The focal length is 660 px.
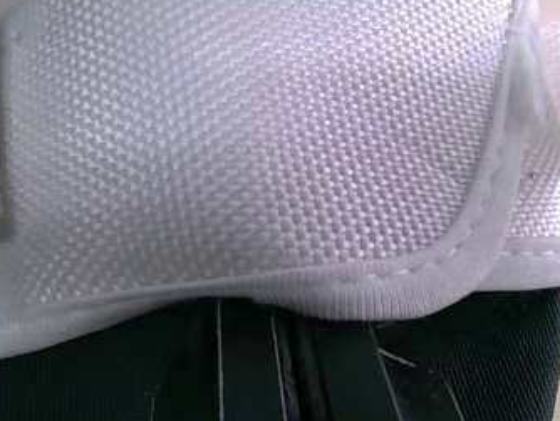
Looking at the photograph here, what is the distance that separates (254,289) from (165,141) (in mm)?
21

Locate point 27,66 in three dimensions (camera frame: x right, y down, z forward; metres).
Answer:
(-0.034, -0.020, 0.086)

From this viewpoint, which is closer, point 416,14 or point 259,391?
point 259,391

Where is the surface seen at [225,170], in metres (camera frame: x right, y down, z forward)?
(-0.007, -0.005, 0.079)

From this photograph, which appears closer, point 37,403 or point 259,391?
point 259,391

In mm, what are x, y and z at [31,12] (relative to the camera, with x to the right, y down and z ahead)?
(-35, -27, 88)

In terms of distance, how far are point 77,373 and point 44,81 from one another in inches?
1.56

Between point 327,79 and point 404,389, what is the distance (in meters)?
0.039

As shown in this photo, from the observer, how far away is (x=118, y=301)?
79 mm

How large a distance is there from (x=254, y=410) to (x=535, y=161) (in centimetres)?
5.5

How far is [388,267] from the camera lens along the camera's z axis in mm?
75

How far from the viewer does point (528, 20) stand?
9.5 cm

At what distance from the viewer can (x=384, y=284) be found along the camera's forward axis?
0.246 ft

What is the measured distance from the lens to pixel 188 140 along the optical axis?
0.262ft

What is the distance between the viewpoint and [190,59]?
0.083 metres

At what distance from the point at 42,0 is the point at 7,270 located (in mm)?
38

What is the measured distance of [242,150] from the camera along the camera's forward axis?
0.260 ft

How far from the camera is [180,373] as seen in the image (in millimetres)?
70

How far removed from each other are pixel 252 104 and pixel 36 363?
0.152 ft

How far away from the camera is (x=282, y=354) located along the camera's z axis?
0.230 feet
